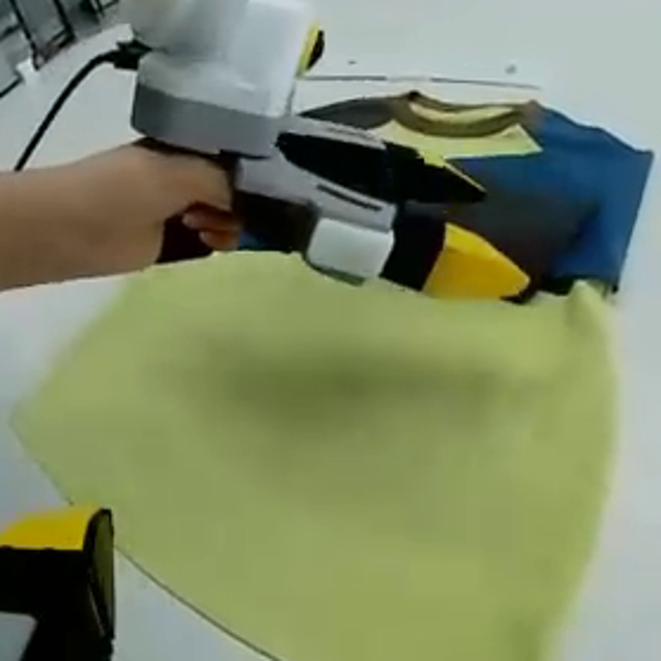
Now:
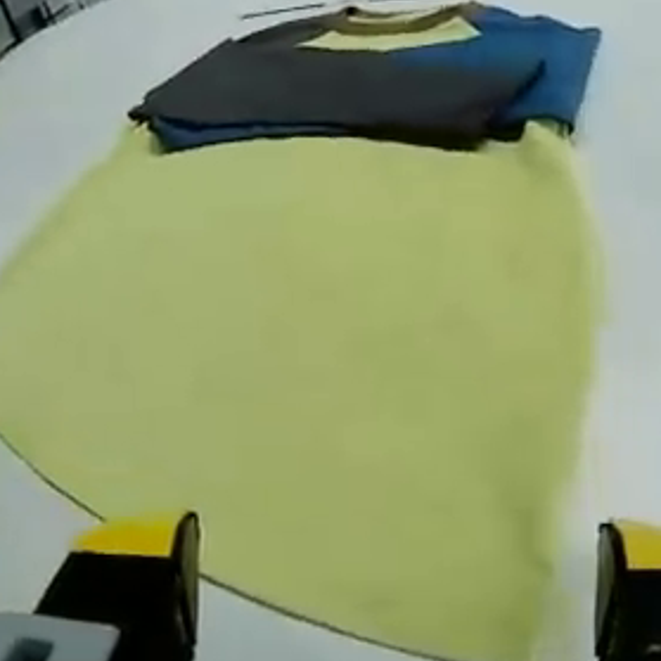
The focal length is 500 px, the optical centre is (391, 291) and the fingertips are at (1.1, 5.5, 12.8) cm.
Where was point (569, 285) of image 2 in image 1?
[589, 452]
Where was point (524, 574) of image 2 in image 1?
out of view
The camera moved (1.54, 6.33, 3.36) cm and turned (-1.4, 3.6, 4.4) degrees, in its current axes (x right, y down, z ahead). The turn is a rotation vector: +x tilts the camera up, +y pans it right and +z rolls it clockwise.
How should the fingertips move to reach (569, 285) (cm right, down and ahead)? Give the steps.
Match in image 1: (589, 452)
Lens distortion: too large to triangulate
Estimated depth ≈ 17.5 cm
Right of the camera ≈ 6.5 cm
Down from the camera ≈ -0.2 cm
Offset = (right, down, depth) - fingertips = (6.5, -0.2, 17.5) - (1.1, 5.5, 12.8) = (5.4, -5.7, 4.7) cm
Between the fingers? no
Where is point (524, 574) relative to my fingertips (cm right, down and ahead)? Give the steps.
Match in image 1: out of view, so can't triangulate
Estimated depth ≈ 11.6 cm
Right of the camera ≈ 3.6 cm
Down from the camera ≈ 7.6 cm
Offset = (right, down, depth) - fingertips = (3.6, 7.6, 11.6) - (1.1, 5.5, 12.8) = (2.5, 2.1, -1.2) cm
Between the fingers? no
